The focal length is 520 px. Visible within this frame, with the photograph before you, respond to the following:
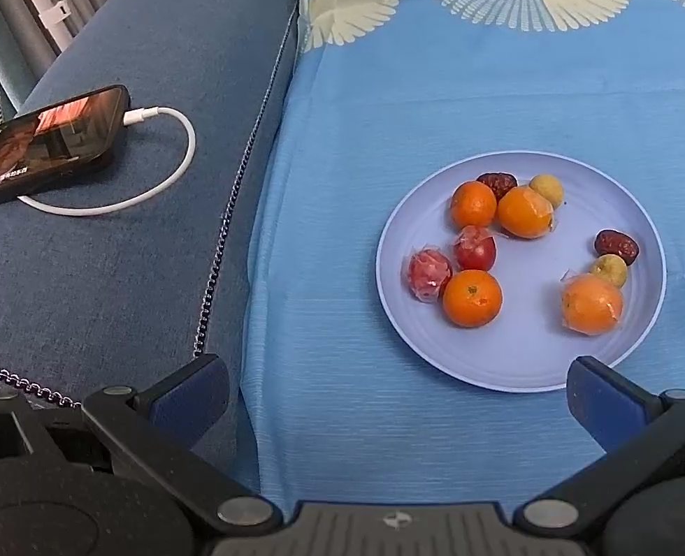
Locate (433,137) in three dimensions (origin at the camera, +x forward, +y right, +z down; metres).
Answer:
(0.458, 0.082, -0.129)

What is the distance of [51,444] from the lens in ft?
0.253

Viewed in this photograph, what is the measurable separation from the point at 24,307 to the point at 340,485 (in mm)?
212

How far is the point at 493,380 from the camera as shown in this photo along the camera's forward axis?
31.3 cm

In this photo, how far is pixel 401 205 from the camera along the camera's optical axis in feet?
1.260

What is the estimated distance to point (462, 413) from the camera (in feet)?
1.026

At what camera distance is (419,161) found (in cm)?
44.3

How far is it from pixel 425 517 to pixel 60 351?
9.49 inches

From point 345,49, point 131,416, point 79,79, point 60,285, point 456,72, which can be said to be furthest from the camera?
point 345,49

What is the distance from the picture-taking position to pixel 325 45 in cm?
58.0

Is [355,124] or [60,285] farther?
[355,124]

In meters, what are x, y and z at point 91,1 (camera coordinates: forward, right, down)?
(0.861, -0.532, -0.542)

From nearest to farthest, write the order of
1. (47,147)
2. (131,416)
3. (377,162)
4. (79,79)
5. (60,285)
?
1. (131,416)
2. (60,285)
3. (47,147)
4. (79,79)
5. (377,162)

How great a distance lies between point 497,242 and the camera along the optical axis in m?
0.372

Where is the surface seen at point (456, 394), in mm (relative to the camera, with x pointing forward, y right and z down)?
(320, 71, 75)

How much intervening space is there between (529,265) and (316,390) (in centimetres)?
17.3

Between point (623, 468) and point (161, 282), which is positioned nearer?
point (623, 468)

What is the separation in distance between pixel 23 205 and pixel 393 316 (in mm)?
249

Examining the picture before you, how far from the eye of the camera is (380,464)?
30.8 centimetres

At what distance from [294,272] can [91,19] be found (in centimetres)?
33.1

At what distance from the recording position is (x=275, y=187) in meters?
0.438

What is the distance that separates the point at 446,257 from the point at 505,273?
0.045m

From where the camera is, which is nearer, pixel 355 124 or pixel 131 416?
pixel 131 416
